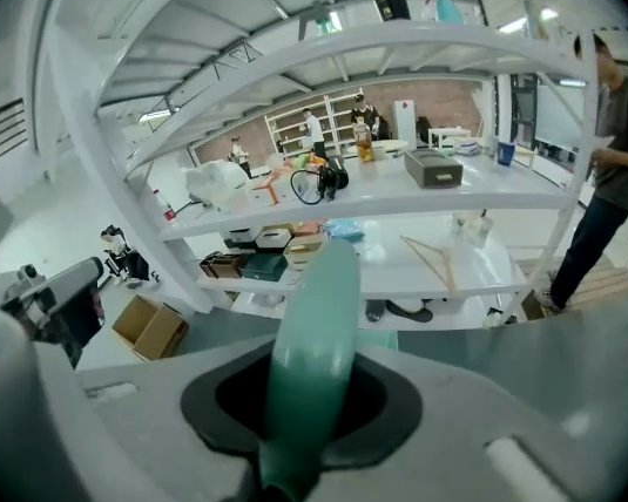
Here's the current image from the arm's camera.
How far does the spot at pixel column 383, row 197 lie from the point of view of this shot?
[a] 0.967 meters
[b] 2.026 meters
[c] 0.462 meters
c
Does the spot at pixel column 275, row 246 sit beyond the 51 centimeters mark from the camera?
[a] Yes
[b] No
a
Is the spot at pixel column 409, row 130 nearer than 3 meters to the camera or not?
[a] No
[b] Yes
a
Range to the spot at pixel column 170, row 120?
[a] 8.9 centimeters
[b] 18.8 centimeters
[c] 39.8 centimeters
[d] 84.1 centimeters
c
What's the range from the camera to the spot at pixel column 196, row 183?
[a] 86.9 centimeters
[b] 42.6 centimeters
a
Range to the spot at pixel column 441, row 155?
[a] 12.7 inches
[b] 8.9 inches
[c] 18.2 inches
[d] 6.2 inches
c
